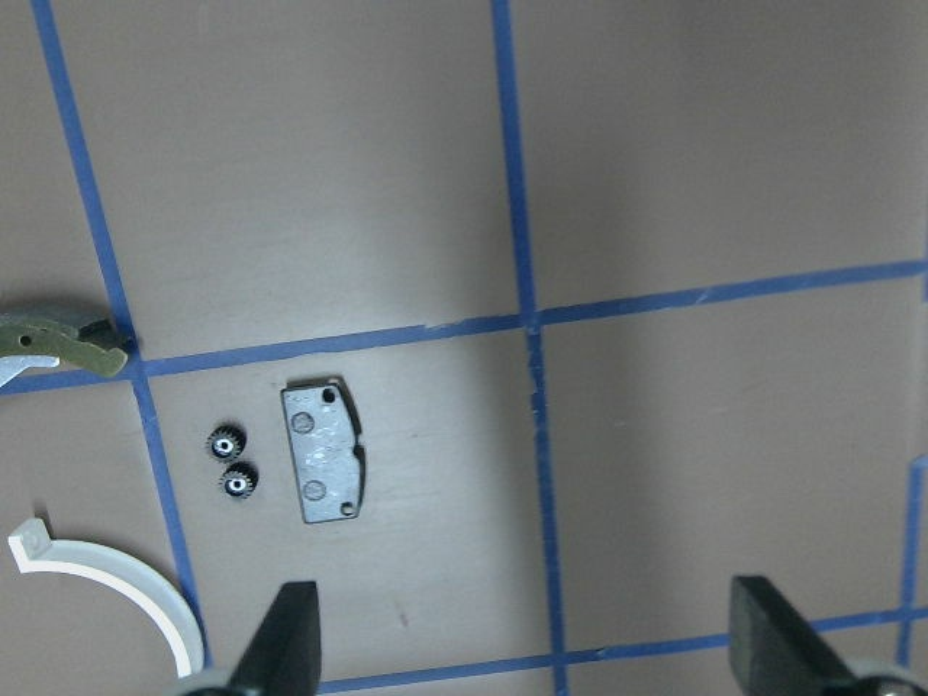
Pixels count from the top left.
The along-axis distance from the fingertips to the gear at (239, 479) works out to 31 cm.
The side of the gripper that the gear at (239, 479) is on is the left.
